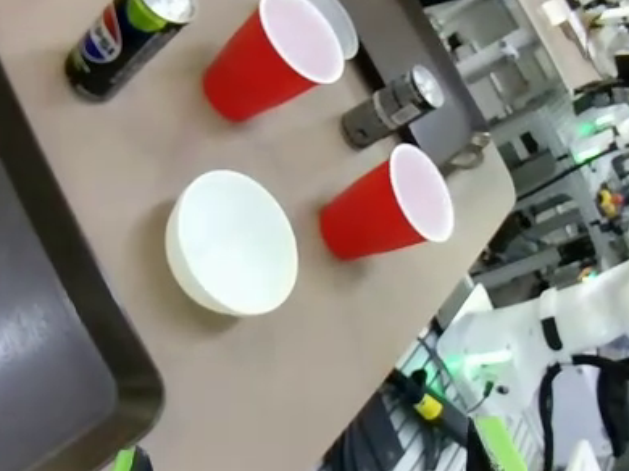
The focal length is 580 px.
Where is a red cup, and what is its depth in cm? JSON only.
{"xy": [399, 205], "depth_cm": 51.8}
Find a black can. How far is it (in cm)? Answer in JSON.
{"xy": [155, 4], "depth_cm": 36.9}
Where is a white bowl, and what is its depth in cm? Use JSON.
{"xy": [229, 241], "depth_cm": 47.8}
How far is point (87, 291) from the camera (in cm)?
38.0
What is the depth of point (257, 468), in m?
0.448
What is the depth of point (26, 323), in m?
0.359
